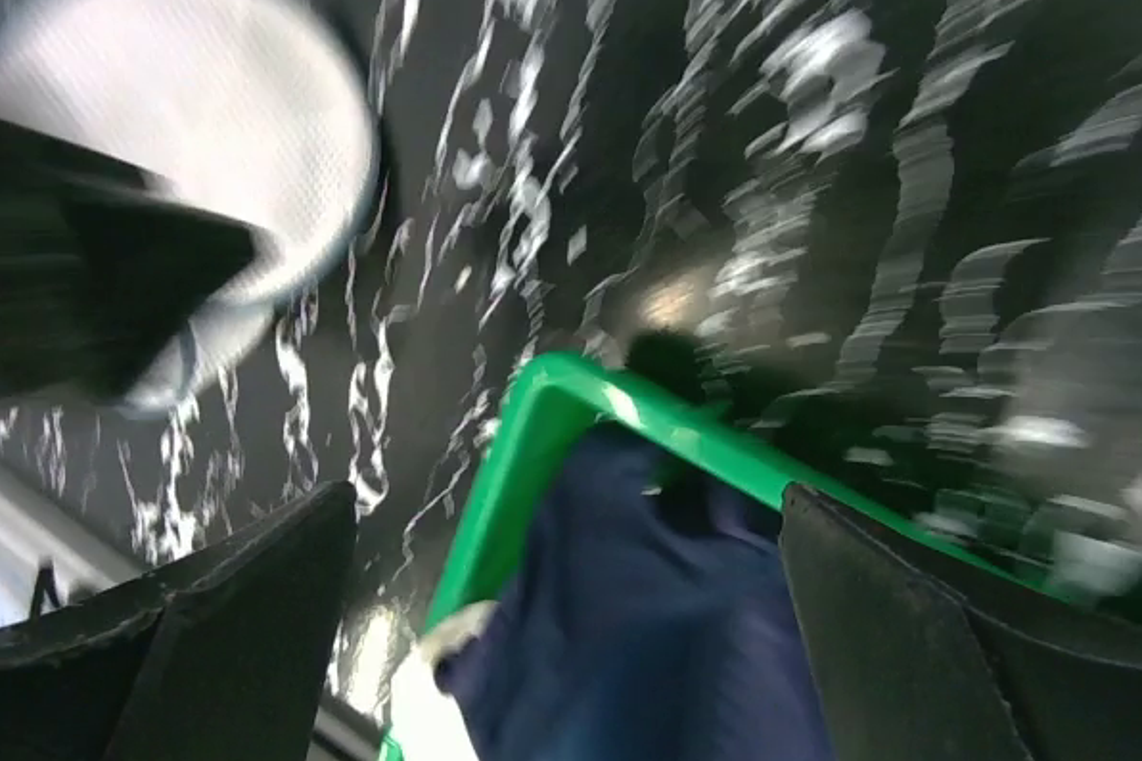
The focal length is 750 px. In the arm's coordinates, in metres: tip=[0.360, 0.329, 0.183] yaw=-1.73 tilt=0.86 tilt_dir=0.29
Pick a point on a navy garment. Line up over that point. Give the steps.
Navy garment: at (633, 689)
Going straight down, the gripper lands at: (715, 426)
Offset right in the picture ≈ -0.028 m
Offset up in the picture ≈ -0.097 m
Picture right, in the arm's axes = (cos(yaw), sin(yaw)) = (cos(-1.73), sin(-1.73)) = (-0.159, -0.987)
Picture up, in the arm's axes = (-sin(yaw), cos(yaw)) = (0.987, -0.159)
Move = offset right × picture right + offset up × picture up = -0.028 × (-0.159, -0.987) + (-0.097) × (0.987, -0.159) = (-0.091, 0.043) m
New position = tip + move = (0.360, 0.329) + (-0.091, 0.043) = (0.269, 0.372) m
Distance to move = √((-0.091)² + 0.043²) = 0.101 m
Lined up already (within 0.02 m)? 0.101 ≥ 0.02, so no
